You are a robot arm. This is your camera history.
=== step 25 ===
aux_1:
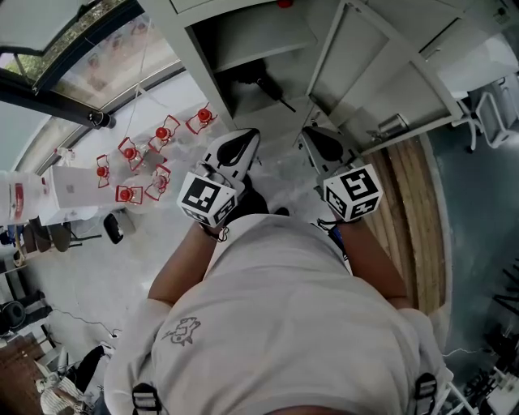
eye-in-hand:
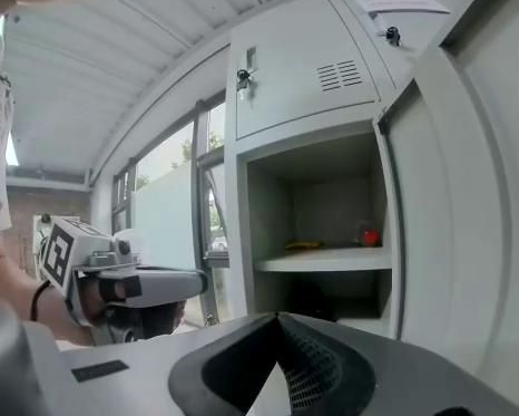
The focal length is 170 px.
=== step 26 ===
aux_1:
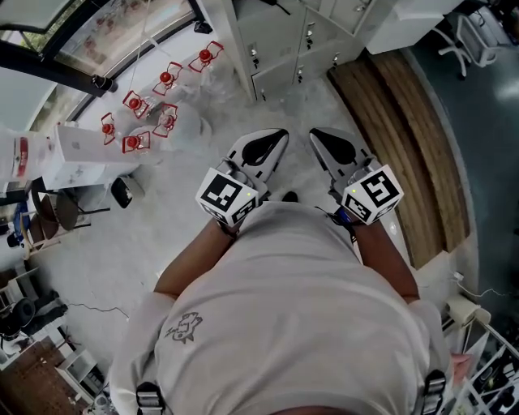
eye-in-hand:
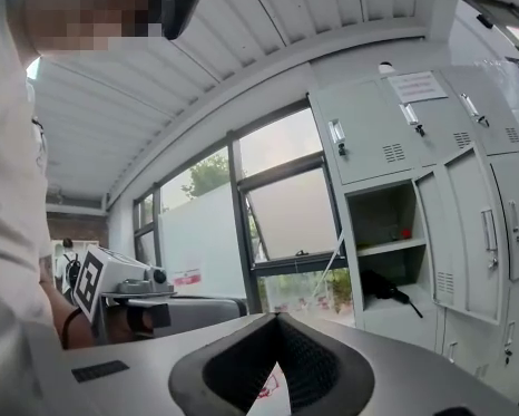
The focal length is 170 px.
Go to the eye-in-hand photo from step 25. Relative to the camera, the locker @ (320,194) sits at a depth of 63.0 cm.
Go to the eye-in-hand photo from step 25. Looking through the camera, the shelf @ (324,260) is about 27.2 cm away.
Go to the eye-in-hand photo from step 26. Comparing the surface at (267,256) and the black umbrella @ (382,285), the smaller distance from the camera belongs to the black umbrella @ (382,285).
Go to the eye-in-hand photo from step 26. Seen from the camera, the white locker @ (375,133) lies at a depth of 52.3 cm.
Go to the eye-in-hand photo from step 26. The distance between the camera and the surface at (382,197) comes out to 80.1 cm.
